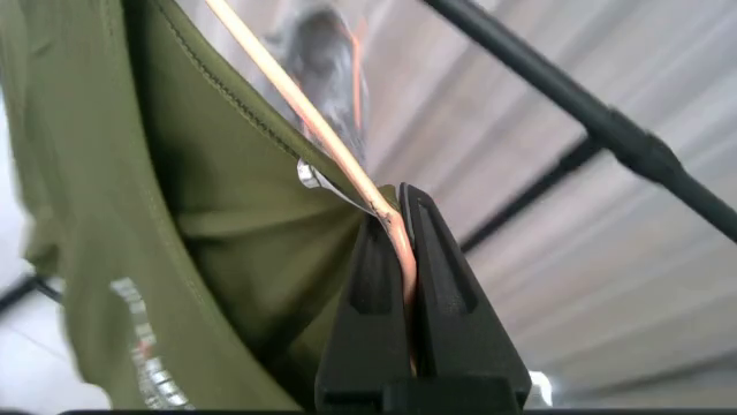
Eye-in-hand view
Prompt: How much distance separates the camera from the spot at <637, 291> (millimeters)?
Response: 1113

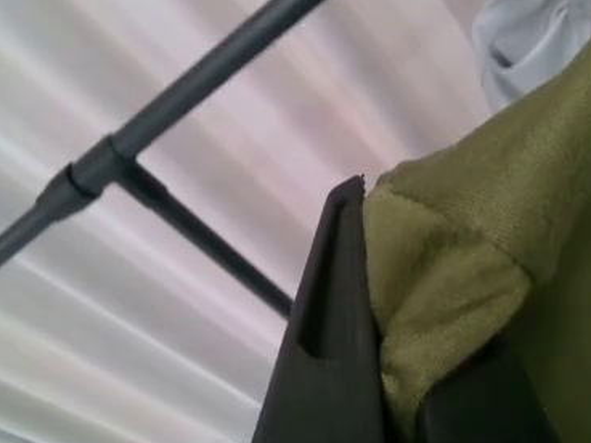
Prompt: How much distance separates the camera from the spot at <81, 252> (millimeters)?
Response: 1151

